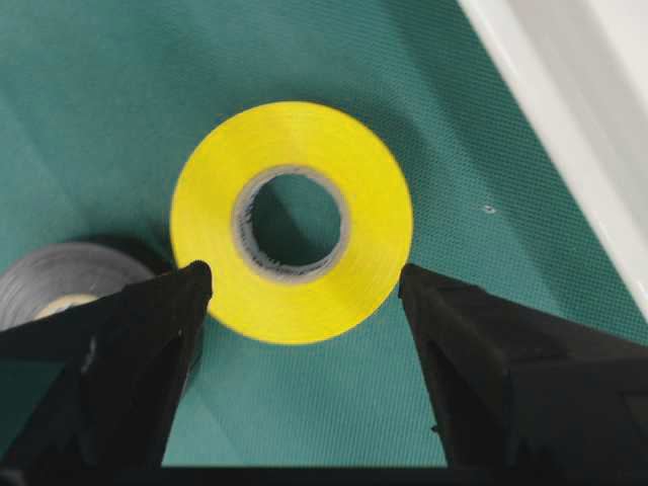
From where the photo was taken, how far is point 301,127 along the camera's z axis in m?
0.195

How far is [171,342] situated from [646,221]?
15.6cm

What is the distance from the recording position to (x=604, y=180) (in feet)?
0.551

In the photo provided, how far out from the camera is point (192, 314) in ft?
0.456

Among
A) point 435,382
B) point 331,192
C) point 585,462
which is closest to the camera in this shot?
point 585,462

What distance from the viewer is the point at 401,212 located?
197mm

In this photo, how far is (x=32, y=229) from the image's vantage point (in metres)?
0.224

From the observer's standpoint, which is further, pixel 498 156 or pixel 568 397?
pixel 498 156

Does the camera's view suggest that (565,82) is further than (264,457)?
No

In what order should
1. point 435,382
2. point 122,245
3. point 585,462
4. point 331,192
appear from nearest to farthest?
1. point 585,462
2. point 435,382
3. point 331,192
4. point 122,245

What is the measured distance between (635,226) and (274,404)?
12.8cm

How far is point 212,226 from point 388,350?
73 millimetres

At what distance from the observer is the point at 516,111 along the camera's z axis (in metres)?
0.207

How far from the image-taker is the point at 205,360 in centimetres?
22.7

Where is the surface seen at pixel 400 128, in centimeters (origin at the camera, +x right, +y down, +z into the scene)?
(2.6, -4.0, 21.1)

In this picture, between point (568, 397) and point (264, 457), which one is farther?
point (264, 457)

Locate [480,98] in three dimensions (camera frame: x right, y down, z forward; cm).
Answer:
(5.0, -4.8, 20.7)

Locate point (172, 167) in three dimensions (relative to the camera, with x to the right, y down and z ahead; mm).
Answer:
(-49, -28, 217)

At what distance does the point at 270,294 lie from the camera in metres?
0.203

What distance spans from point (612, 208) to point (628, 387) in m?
0.099

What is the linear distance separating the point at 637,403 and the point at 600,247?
144 millimetres

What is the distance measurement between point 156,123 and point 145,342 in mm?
123

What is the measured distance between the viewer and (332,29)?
0.678 feet
